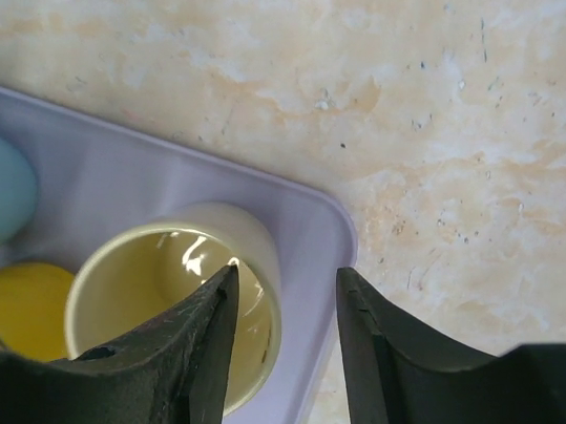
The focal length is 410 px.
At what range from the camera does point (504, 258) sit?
0.252 meters

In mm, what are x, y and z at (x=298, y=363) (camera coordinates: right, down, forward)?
(10, 95, 255)

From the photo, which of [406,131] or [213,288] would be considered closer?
[213,288]

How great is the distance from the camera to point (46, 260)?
247 mm

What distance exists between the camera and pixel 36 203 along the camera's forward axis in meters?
0.242

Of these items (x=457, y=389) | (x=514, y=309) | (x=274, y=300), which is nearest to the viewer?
(x=457, y=389)

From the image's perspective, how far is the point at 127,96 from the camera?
0.239 meters

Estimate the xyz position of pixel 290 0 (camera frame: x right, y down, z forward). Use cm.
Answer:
(0.4, -12.0, 23.4)

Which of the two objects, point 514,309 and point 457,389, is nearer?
point 457,389

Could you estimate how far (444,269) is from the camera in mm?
252

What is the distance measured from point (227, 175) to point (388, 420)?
0.615ft

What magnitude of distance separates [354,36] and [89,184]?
0.175 m

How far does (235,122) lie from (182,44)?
52 mm

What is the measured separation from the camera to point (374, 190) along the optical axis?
247 mm

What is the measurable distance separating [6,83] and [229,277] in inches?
7.79

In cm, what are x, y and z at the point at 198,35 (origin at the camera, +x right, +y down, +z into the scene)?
(-4.8, -10.0, 23.6)

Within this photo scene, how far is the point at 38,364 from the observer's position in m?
0.038

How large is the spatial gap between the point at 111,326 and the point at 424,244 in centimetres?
17.9

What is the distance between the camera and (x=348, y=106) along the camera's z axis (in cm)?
24.1

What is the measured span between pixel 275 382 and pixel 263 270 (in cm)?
13.5

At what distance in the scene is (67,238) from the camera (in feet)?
0.806

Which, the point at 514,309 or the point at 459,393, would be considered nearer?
the point at 459,393

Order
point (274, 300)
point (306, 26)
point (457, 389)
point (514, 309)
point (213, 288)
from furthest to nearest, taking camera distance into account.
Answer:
point (514, 309) → point (306, 26) → point (274, 300) → point (213, 288) → point (457, 389)
